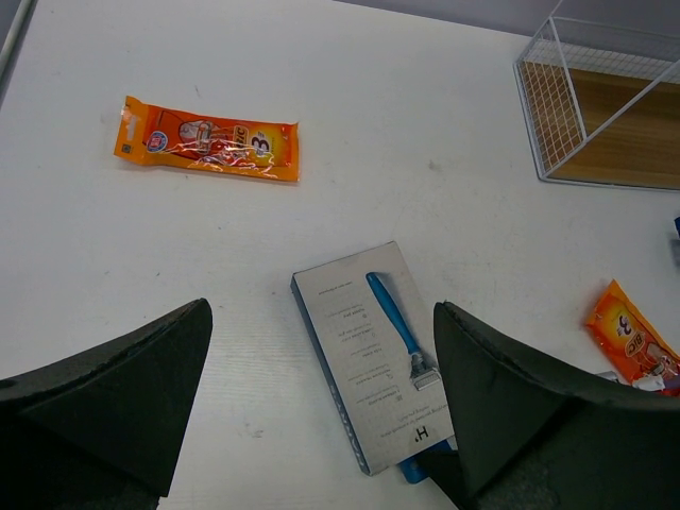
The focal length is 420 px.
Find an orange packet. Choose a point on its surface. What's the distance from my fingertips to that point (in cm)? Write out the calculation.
Where the fingertips would meet: pixel (323, 307), depth ~ 14.9 cm
Orange packet: pixel (156, 135), depth ~ 42.7 cm
Forward = object depth - fingertip depth = 42.7 - 14.9 = 27.8 cm
Right of the fingertips ~ -18.1 cm
Down from the fingertips ~ -14.5 cm
Straight-line distance = sqrt(forward**2 + right**2 + down**2) = sqrt(27.8**2 + (-18.1)**2 + (-14.5)**2) = 36.2 cm
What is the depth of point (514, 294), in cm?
46.8
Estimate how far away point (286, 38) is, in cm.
53.6
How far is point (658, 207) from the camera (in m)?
0.558
